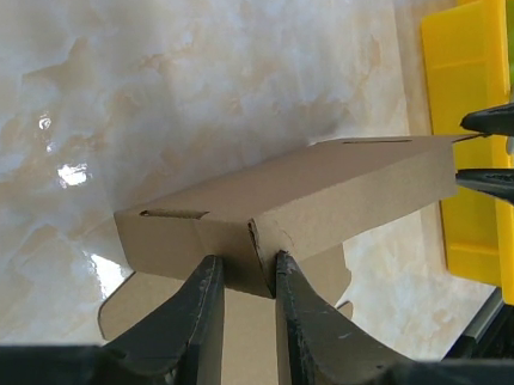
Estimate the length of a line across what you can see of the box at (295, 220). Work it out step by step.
Real size ≈ 14.2 cm
Opposite edges: (142, 272), (454, 166)
Apparent size = sqrt((454 - 142)^2 + (272 - 166)^2) = 330 px
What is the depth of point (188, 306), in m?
0.100
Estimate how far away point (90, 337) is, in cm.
18.5
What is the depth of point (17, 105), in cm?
16.1
